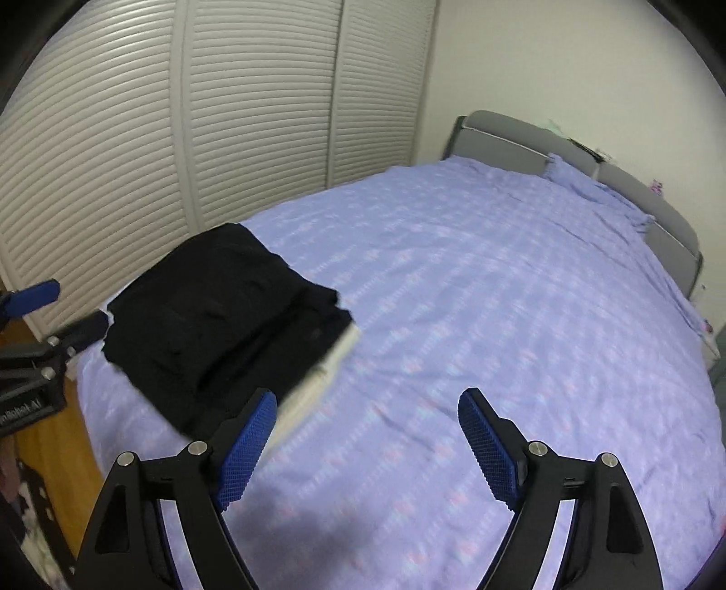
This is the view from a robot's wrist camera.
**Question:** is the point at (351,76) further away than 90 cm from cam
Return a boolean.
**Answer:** true

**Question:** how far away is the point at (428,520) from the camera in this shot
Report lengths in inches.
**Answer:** 9.7 in

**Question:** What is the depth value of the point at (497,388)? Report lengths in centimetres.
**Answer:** 38.5 cm

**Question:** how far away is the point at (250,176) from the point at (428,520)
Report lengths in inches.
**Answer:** 58.6 in

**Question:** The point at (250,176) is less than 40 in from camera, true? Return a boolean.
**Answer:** false

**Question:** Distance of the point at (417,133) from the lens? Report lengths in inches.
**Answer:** 73.5 in

